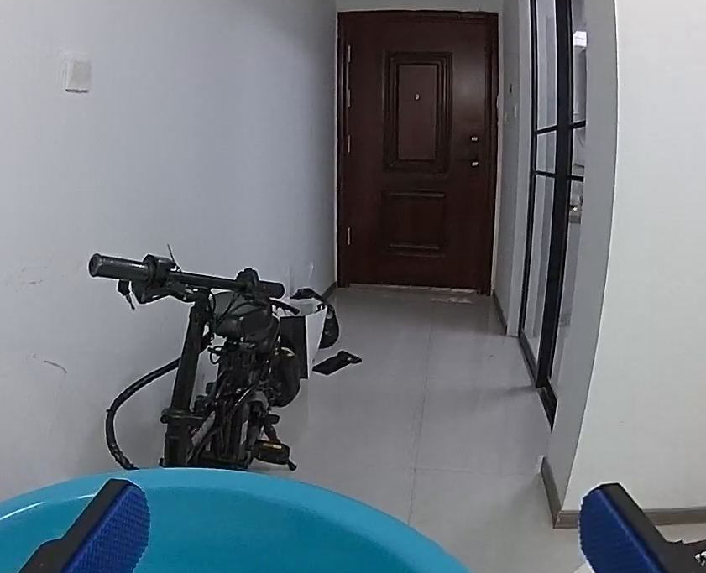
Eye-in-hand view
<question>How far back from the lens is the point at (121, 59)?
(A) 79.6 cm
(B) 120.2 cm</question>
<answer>(B)</answer>
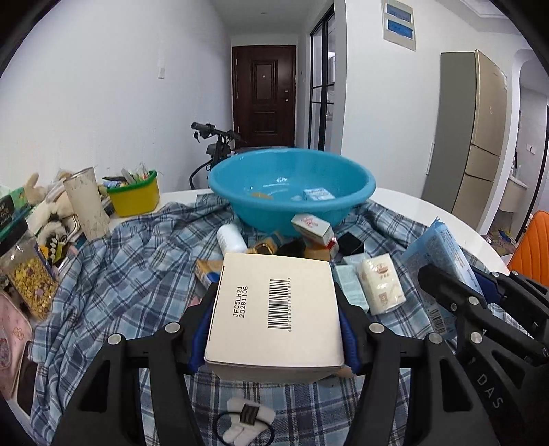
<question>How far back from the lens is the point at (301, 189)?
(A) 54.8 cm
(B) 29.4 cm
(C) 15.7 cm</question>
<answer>(A)</answer>
